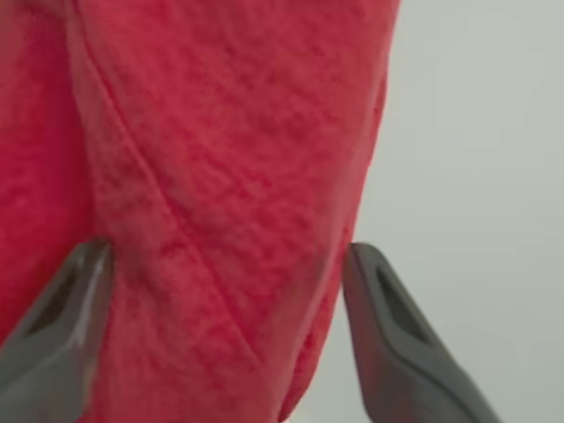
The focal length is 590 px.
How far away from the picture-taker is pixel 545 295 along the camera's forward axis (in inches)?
23.11

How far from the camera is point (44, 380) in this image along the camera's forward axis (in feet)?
0.250

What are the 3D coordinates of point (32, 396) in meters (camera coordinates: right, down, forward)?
(-0.033, 0.024, 0.074)

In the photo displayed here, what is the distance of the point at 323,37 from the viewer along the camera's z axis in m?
0.097

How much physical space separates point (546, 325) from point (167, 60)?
584 millimetres

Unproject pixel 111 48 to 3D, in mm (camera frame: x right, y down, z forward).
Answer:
(-28, -27, 95)

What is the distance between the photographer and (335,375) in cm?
70.2

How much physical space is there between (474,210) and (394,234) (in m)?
0.087

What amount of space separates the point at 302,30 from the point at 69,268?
0.055m

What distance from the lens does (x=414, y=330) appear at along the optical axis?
0.089 m

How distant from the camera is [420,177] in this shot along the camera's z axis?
24.40 inches

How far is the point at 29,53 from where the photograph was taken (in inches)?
3.95

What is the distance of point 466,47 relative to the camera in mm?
574

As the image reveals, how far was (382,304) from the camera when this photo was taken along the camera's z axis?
0.093 metres

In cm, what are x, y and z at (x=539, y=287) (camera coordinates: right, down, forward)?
(25.0, 7.5, 58.8)

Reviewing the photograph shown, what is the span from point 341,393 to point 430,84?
14.83 inches
